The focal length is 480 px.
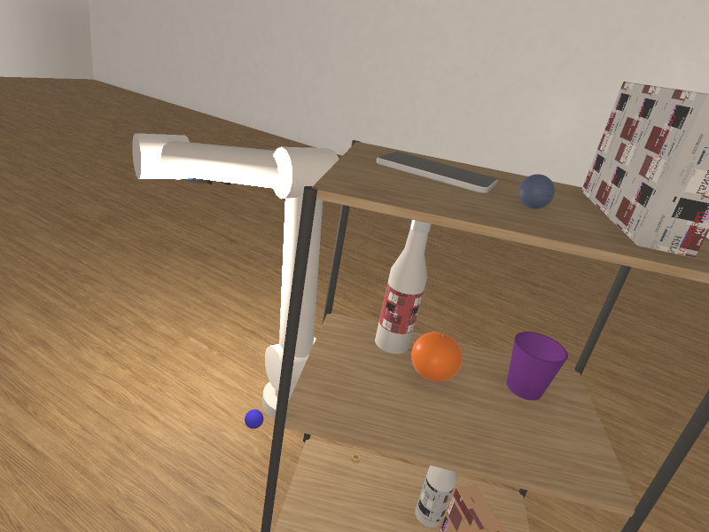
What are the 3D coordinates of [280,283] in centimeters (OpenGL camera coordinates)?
(-25.3, -5.9, -162.3)

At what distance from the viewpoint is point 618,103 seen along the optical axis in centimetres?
62.8

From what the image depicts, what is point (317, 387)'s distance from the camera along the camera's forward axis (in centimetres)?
68.9

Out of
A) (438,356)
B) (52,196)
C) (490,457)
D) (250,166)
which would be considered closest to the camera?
(490,457)

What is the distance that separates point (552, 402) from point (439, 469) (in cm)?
23.0

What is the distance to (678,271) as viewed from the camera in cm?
45.8

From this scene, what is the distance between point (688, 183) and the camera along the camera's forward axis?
0.46 meters

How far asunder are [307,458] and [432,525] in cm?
26.9

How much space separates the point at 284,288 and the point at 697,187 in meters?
0.72

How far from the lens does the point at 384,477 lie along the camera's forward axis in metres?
0.96

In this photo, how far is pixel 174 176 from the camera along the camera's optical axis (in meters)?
1.06

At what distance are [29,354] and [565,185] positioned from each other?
1.20 meters

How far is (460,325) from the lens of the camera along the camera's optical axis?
61.76 inches

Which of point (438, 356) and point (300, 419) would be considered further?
point (438, 356)

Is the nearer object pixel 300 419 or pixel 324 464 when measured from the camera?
pixel 300 419

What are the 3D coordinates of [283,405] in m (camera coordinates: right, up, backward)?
(-0.090, -0.176, -0.599)

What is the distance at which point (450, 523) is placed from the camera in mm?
758

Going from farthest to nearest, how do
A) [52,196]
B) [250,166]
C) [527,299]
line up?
1. [52,196]
2. [527,299]
3. [250,166]

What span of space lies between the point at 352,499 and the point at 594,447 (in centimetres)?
44.9

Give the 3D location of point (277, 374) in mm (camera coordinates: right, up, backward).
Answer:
(-164, -232, -1016)

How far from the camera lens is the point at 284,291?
98.2 centimetres

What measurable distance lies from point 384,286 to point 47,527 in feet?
3.89
